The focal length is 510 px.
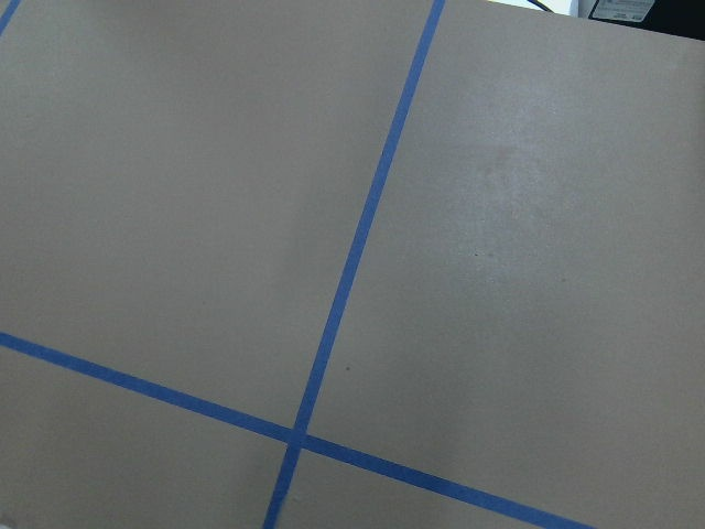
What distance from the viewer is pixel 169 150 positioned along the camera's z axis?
441 mm

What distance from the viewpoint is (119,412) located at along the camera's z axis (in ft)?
1.250

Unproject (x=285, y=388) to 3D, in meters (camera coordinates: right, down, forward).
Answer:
(-0.049, 0.093, 0.376)

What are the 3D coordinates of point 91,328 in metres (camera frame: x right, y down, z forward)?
(-0.206, 0.053, 0.401)

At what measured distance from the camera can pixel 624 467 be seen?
0.342m

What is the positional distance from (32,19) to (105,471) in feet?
1.416

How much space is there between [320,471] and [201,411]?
0.098 metres

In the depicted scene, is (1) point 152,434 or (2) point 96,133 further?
(2) point 96,133

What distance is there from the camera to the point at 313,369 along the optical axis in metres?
0.378

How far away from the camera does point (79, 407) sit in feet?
1.262

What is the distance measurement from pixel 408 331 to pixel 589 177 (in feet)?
0.620

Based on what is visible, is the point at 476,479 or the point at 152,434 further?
the point at 152,434

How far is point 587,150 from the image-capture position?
408mm

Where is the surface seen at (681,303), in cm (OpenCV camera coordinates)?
(23.9, 3.0, 36.9)

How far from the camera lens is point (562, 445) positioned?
349 millimetres

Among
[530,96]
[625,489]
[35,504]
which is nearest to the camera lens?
[625,489]

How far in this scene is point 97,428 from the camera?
379 mm

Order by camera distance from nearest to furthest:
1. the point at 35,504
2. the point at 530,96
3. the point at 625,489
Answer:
the point at 625,489 → the point at 35,504 → the point at 530,96

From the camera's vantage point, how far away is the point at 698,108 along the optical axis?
0.410 metres

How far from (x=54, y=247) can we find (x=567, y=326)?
414 mm

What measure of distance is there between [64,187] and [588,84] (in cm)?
45.5

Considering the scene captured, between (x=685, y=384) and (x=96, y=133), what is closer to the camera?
(x=685, y=384)

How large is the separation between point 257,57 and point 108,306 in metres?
0.252
